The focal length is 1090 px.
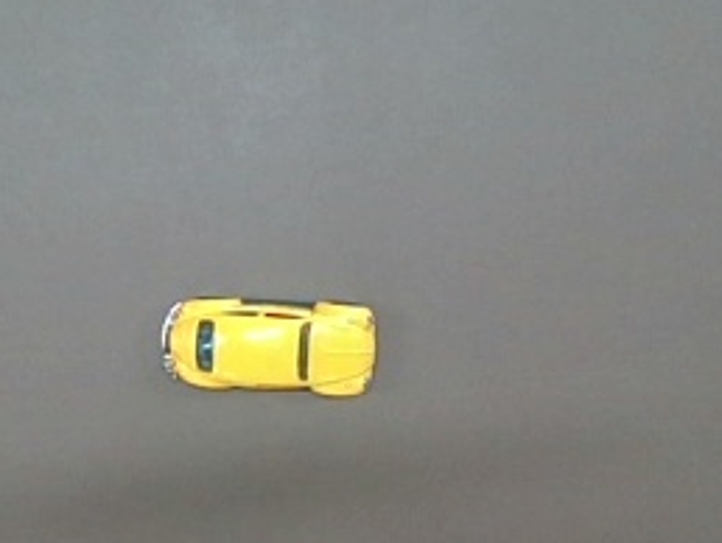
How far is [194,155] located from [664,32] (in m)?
0.25

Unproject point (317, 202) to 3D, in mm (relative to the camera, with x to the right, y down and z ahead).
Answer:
(-24, -34, 575)

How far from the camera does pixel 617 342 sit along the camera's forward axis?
59.2cm

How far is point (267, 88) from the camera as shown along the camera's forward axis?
1.867 ft

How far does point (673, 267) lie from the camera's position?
1.946 ft

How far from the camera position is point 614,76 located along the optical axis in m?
0.59

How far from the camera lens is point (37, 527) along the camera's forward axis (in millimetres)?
566

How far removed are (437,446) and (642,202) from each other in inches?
6.57

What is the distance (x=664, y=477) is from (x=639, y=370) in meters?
0.06

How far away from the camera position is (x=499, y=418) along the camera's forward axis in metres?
0.59

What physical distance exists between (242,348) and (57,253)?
112mm

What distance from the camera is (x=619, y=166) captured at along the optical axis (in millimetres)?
588

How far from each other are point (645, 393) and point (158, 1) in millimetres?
328

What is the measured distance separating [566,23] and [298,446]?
0.26m

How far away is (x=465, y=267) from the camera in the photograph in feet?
1.91

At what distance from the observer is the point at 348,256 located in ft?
1.89

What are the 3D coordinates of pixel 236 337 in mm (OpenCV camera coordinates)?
(-63, 34, 542)

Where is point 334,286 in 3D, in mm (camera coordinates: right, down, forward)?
(-15, 9, 577)
